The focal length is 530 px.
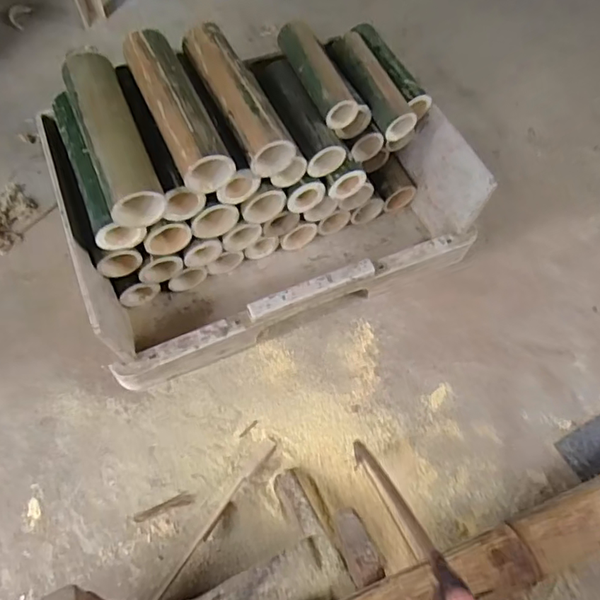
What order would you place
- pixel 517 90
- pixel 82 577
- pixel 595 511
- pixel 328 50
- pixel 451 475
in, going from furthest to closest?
pixel 517 90 → pixel 328 50 → pixel 451 475 → pixel 82 577 → pixel 595 511

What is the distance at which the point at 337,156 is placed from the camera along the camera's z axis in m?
0.760

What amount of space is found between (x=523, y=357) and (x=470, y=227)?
9.04 inches

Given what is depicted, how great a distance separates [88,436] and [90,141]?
40.0 cm

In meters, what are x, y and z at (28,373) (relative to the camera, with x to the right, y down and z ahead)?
(-0.403, 0.109, 0.787)

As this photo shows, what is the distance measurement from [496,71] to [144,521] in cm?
115.1

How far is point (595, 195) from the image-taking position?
41.27 inches

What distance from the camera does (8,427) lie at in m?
0.751

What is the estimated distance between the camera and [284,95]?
77.6 cm

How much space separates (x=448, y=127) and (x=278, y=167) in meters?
0.306

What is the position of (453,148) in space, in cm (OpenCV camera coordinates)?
(23.9, -23.7, 82.7)

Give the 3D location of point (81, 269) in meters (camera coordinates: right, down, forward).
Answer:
(-0.276, -0.039, 0.670)

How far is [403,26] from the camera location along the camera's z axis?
1.249 m

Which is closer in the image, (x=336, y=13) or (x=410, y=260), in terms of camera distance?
(x=410, y=260)

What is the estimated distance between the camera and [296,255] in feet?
2.943

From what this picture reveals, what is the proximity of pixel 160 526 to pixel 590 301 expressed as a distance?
79.2 centimetres

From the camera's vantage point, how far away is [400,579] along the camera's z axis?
1.617ft

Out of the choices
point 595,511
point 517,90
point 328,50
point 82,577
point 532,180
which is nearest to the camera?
point 595,511

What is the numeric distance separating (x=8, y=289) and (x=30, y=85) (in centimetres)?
46.5

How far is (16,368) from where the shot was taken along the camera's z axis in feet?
2.598

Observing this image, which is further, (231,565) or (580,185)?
(580,185)

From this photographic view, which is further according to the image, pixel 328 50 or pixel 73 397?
pixel 328 50

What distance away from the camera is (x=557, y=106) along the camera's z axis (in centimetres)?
117.1
